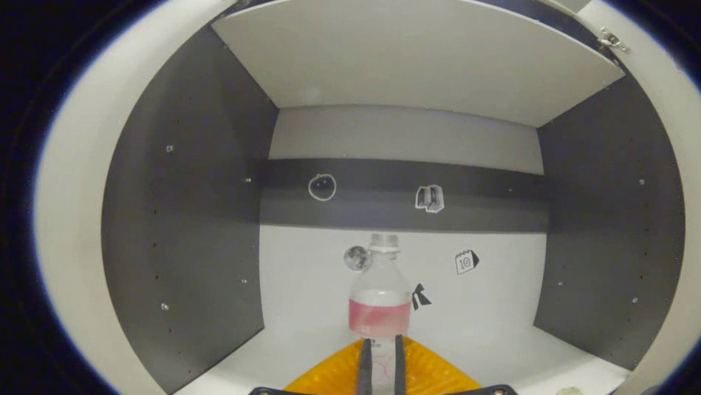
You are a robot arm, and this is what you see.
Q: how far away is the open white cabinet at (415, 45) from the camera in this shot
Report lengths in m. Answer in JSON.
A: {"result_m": 0.239}
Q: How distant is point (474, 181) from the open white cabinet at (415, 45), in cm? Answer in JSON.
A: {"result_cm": 26.9}
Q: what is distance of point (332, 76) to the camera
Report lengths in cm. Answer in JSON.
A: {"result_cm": 33.2}
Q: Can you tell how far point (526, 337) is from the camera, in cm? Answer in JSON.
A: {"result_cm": 26.8}
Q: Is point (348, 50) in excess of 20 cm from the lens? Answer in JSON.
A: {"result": true}
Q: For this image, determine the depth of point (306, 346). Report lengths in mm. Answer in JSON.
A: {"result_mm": 310}
